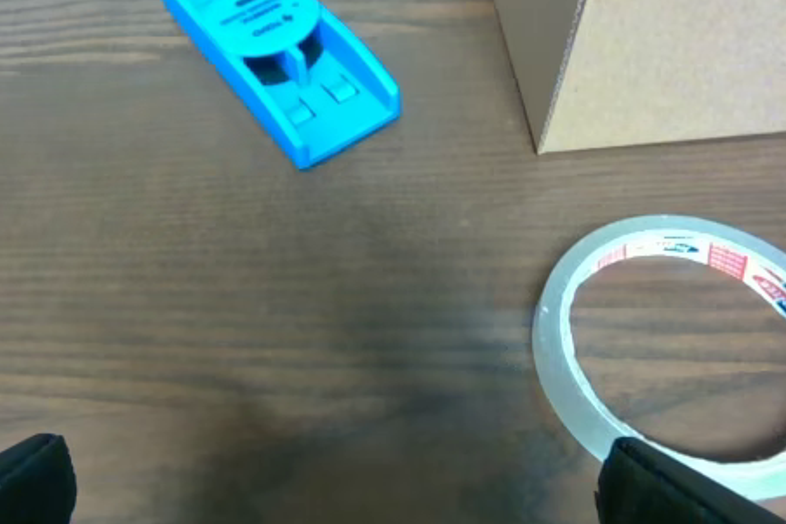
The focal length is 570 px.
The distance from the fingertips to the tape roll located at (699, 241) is 0.166 metres.
